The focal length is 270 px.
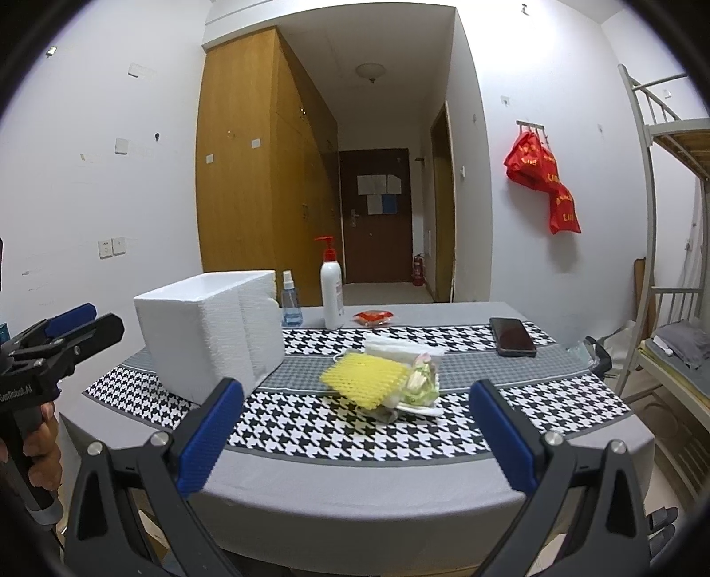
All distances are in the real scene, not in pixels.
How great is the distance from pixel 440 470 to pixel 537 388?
21.0 cm

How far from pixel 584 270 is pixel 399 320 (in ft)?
5.10

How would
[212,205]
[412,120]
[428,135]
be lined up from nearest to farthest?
[212,205] → [428,135] → [412,120]

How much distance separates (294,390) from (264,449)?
0.12 m

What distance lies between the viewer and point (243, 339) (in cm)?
34.9

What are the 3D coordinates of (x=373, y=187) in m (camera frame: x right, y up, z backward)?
(0.264, 1.688, -3.784)

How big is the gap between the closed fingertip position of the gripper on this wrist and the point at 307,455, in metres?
0.19

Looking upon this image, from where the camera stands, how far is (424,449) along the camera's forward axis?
0.833 feet

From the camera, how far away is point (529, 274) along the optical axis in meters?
1.35

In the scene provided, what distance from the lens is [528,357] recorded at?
404mm

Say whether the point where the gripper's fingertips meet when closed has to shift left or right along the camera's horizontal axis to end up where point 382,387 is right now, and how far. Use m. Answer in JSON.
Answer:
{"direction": "right", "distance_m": 0.029}

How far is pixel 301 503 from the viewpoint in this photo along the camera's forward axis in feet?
0.64

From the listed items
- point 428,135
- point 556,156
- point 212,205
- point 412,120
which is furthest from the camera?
point 412,120

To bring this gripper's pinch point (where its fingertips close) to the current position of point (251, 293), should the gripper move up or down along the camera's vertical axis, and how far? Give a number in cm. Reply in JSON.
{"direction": "up", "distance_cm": 4.9}

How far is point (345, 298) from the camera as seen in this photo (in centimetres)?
345.4

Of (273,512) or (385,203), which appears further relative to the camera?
(385,203)

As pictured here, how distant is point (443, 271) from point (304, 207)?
1.65 m

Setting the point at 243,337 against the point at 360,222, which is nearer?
the point at 243,337

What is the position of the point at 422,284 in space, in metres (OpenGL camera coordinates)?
(0.982, 0.252, -3.904)

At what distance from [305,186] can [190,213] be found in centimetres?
103.8

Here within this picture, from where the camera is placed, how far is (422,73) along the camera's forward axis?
197.5 cm

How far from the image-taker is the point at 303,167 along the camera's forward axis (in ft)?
6.79

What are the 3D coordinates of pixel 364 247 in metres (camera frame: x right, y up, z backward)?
(0.142, 0.829, -4.056)

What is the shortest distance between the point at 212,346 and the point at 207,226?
5.409 ft

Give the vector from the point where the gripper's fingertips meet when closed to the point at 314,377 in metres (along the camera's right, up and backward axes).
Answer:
(-0.065, -0.082, -0.282)

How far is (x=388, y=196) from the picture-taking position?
379.6 cm

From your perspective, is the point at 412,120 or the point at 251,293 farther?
the point at 412,120
